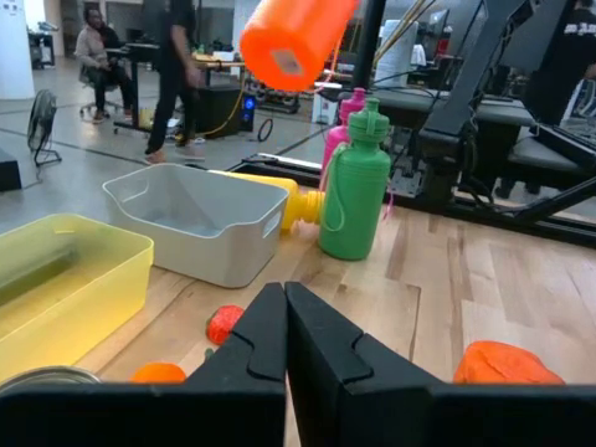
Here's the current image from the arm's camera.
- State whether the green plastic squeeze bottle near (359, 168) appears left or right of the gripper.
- right
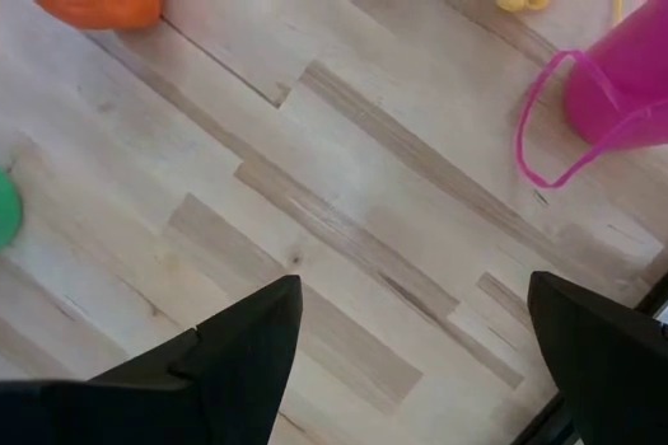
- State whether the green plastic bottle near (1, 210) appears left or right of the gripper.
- left
